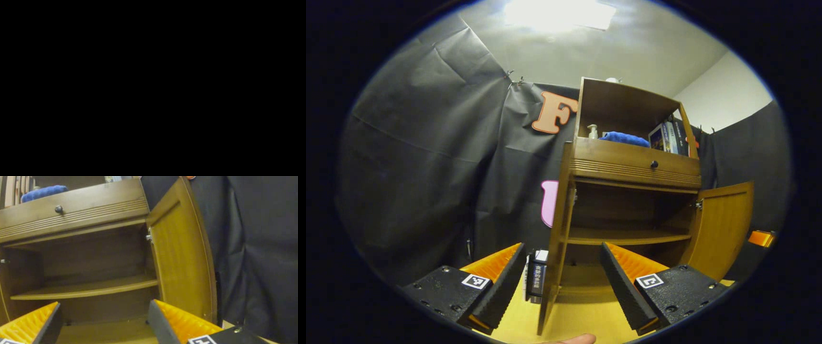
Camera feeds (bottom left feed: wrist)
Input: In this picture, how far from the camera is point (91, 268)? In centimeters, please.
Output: Estimated at 84.4 centimeters.
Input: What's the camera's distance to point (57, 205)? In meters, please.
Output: Estimated at 0.430 meters.
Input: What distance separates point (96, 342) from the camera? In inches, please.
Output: It's about 26.0 inches away.
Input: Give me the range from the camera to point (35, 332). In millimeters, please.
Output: The depth is 85 millimeters.
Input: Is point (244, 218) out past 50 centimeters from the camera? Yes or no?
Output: yes
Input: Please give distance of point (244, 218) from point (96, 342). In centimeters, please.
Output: Somewhere around 115.5 centimeters.
